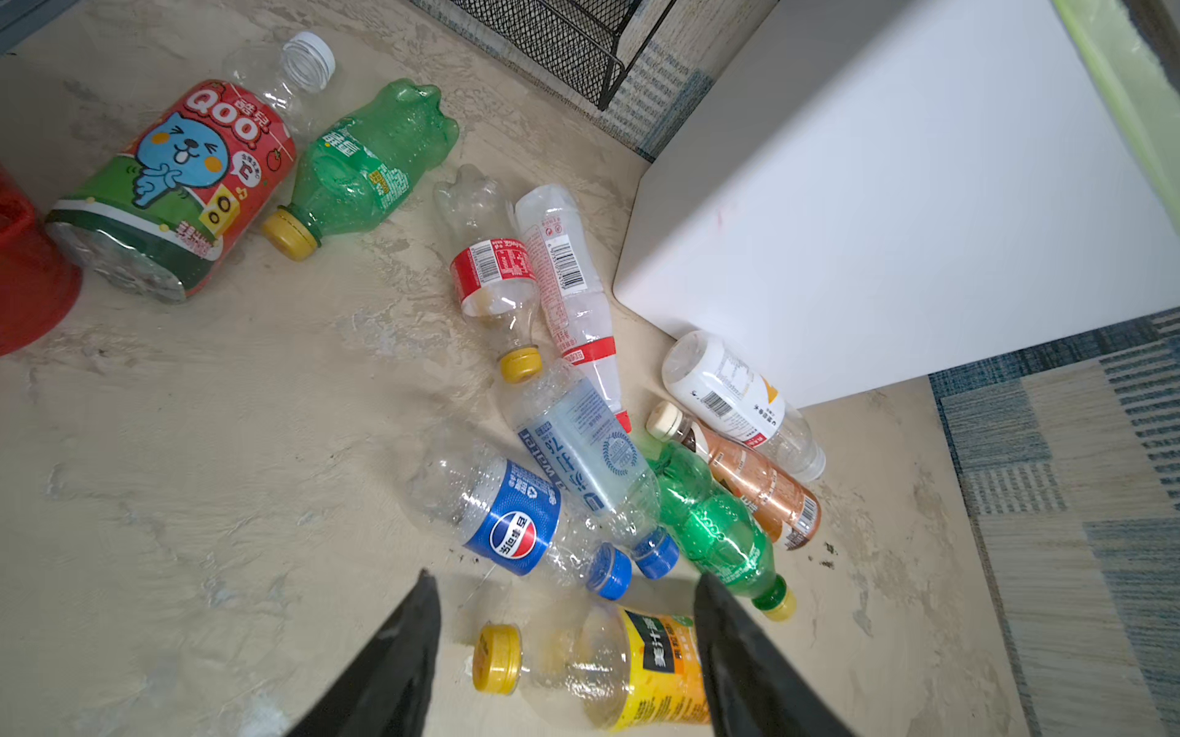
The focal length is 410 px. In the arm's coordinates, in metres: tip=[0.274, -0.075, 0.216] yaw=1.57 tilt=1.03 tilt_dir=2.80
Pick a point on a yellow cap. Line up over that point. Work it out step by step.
Yellow cap: pixel (498, 648)
Spot straight below the gripper: (411, 585)
Gap right in the image ≈ 0.042 m
Gap up in the image ≈ -0.028 m
Image right, in the arm's axes = (cos(yaw), sin(yaw)) = (cos(1.57), sin(1.57)) = (0.001, 1.000)
Image up, in the arm's axes = (-sin(yaw), cos(yaw)) = (-1.000, 0.001)
Move = gap right × image right + gap up × image up = 0.042 × (0.001, 1.000) + (-0.028) × (-1.000, 0.001) = (0.028, 0.042) m
Target = tip + move = (0.274, -0.075) + (0.028, 0.042) = (0.302, -0.033) m
Distance to move = √(0.028² + 0.042²) = 0.050 m
Lined up to begin with (within 0.02 m)? 0.050 ≥ 0.02, so no
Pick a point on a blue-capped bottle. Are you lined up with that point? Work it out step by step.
Blue-capped bottle: pixel (481, 500)
Spot straight below the gripper: (411, 585)
Gap right in the image ≈ 0.022 m
Gap up in the image ≈ 0.041 m
Image right, in the arm's axes = (cos(yaw), sin(yaw)) = (cos(1.57), sin(1.57)) = (0.001, 1.000)
Image up, in the arm's axes = (-sin(yaw), cos(yaw)) = (-1.000, 0.001)
Move = gap right × image right + gap up × image up = 0.022 × (0.001, 1.000) + 0.041 × (-1.000, 0.001) = (-0.041, 0.022) m
Target = tip + move = (0.274, -0.075) + (-0.041, 0.022) = (0.233, -0.053) m
Distance to move = √((-0.041)² + 0.022²) = 0.047 m
Lined up (within 0.02 m)? 0.047 ≥ 0.02, so no
